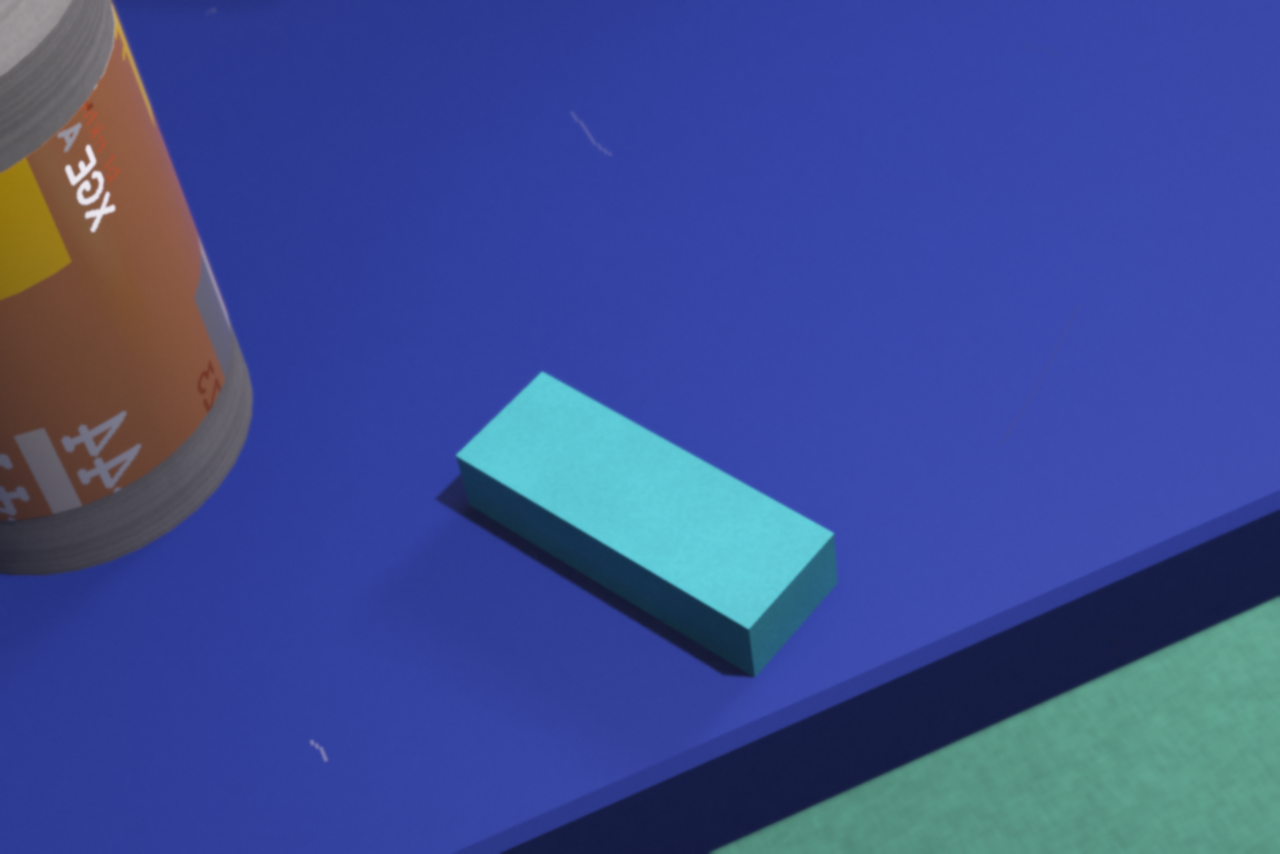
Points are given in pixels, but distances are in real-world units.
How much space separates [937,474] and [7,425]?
0.146m

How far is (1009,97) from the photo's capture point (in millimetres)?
410

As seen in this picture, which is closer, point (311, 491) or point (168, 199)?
point (168, 199)

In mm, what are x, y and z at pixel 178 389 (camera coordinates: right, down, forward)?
(-74, -6, 351)

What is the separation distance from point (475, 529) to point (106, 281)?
72 mm

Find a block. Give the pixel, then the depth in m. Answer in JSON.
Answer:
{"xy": [650, 522], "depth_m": 0.339}

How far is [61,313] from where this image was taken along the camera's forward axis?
32.3cm

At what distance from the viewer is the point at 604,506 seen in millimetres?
342

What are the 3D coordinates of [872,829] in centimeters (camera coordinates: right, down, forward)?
(13.4, 23.2, 126.5)

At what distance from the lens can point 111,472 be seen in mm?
349

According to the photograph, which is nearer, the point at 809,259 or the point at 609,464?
the point at 609,464

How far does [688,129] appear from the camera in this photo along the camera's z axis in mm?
414

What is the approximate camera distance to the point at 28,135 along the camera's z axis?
302 mm

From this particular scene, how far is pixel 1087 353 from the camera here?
0.368 metres

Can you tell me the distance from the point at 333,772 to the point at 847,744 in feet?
0.259

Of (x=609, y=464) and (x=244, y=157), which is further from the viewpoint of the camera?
(x=244, y=157)

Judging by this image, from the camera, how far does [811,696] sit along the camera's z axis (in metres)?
0.330

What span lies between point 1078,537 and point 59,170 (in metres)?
0.163
